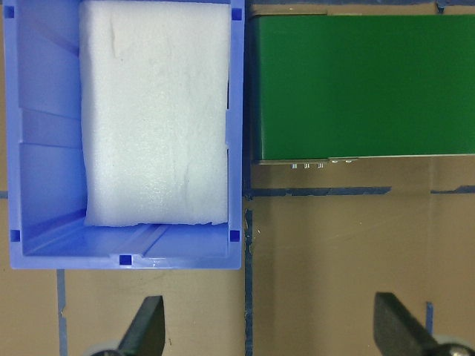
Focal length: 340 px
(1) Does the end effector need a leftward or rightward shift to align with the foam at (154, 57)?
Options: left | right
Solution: left
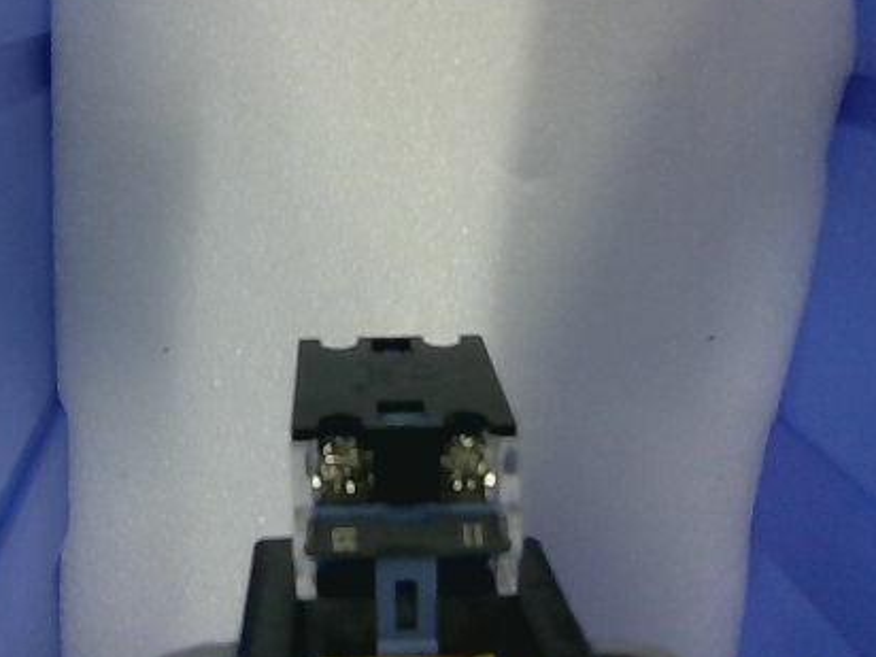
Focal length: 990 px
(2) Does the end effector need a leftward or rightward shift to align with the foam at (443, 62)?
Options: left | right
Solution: right
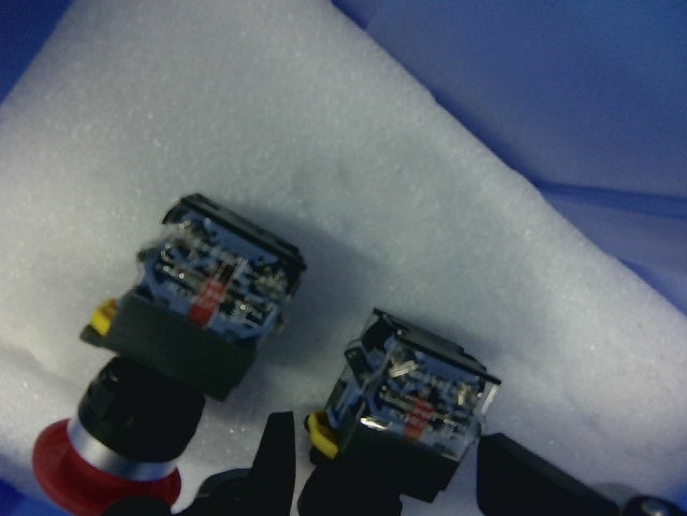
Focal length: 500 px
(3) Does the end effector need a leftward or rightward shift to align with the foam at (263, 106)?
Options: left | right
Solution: left
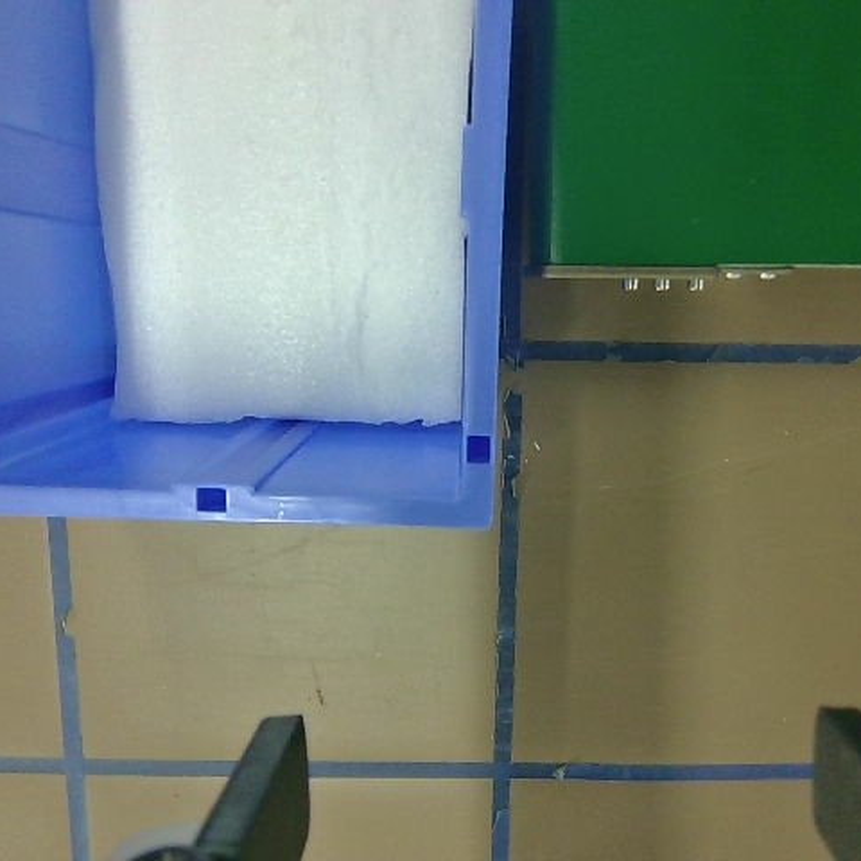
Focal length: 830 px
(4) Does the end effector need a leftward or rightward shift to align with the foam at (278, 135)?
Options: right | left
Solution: left
